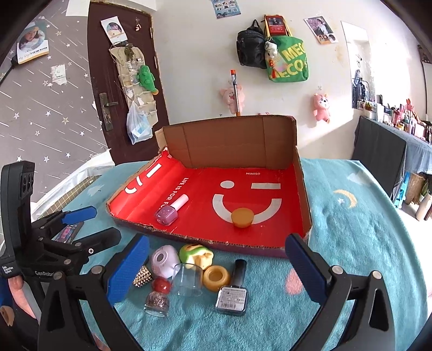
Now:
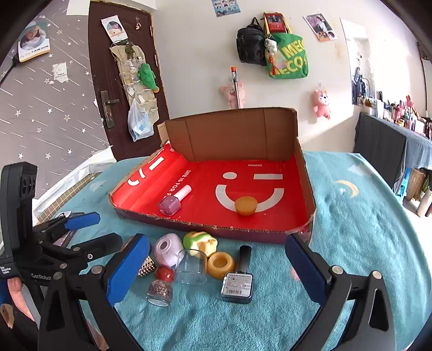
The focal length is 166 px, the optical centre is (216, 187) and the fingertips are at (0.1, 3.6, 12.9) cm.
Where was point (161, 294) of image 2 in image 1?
[158, 305]
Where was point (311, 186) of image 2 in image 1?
[308, 198]
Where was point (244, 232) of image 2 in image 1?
[239, 247]
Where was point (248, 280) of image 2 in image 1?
[242, 294]
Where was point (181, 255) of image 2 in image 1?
[178, 268]
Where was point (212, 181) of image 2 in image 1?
[209, 190]
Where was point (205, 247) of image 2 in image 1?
[201, 261]
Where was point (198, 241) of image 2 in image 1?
[193, 255]
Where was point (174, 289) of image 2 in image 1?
[171, 300]
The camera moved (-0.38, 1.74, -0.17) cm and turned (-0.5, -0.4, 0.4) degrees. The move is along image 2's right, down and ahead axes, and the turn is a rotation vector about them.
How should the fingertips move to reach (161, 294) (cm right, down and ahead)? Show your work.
In image 1: (158, 305)
Lens distortion: too large to triangulate
Estimated depth: about 15.4 cm
Right of the camera: about -6.3 cm
Down from the camera: about 12.3 cm
From the fingertips = (right, down, depth) - fingertips = (-6.3, 12.3, 15.4) - (0.1, 3.6, 12.9) = (-6.4, 8.7, 2.5) cm
Would closing now pinch that exact spot? no
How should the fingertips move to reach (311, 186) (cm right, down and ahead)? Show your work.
In image 1: (308, 198)
Lens distortion: too large to triangulate
Estimated depth: about 18.8 cm
Right of the camera: about 12.2 cm
Down from the camera: about -0.2 cm
From the fingertips = (right, down, depth) - fingertips = (12.2, -0.2, 18.8) - (0.1, 3.6, 12.9) = (12.1, -3.8, 5.9) cm
Would closing now pinch that exact spot? no
